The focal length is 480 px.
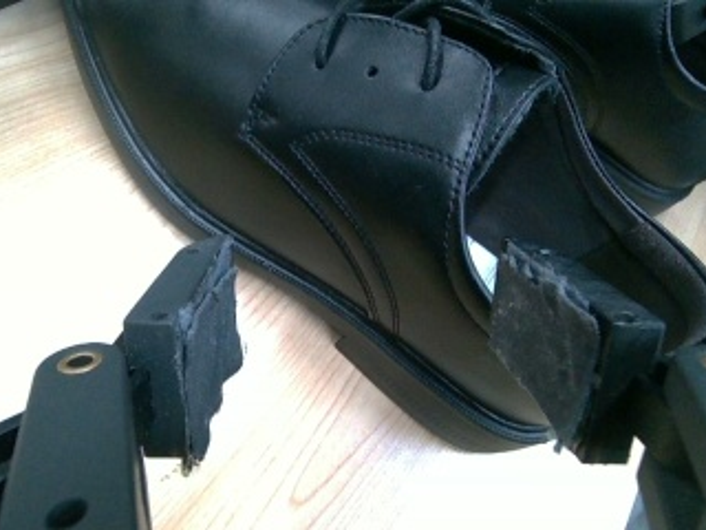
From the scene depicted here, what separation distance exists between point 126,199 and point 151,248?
23 mm

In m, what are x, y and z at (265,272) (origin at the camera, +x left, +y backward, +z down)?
(0.034, -0.182, 0.003)

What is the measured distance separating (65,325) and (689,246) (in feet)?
1.166

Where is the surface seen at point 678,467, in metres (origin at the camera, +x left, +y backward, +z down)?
(-0.043, -0.066, 0.027)

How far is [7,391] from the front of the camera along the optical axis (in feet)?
0.477

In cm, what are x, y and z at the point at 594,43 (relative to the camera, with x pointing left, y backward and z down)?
(-10.7, -22.0, -9.9)

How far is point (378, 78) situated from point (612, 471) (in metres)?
0.210

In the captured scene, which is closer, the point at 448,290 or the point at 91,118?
the point at 448,290

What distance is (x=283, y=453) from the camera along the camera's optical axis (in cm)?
17.4

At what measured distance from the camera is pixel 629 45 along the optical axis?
0.213m

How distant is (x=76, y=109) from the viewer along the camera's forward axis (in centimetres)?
19.0

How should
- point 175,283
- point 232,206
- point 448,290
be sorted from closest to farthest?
point 175,283
point 448,290
point 232,206

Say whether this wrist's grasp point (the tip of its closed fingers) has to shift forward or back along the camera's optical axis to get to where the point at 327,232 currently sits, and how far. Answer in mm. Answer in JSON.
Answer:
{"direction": "forward", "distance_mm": 36}

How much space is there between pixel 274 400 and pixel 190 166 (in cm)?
9.2

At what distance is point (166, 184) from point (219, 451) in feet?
0.330

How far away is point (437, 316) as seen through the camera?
0.145 metres

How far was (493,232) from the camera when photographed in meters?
0.208

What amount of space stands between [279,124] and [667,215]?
28.6cm

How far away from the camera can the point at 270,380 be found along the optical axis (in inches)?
7.15

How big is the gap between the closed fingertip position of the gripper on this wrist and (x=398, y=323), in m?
0.050

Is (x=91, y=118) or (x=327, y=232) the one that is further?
(x=91, y=118)

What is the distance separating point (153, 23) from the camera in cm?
17.0

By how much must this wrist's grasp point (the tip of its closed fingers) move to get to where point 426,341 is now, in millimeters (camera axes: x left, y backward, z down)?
(-23, -45, 17)

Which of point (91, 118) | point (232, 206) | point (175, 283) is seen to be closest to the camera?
point (175, 283)

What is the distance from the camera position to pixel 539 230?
0.637 ft

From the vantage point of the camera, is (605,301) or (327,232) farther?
(327,232)

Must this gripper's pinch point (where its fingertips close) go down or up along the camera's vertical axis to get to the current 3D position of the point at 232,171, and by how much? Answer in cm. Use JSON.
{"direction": "up", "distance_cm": 3.9}
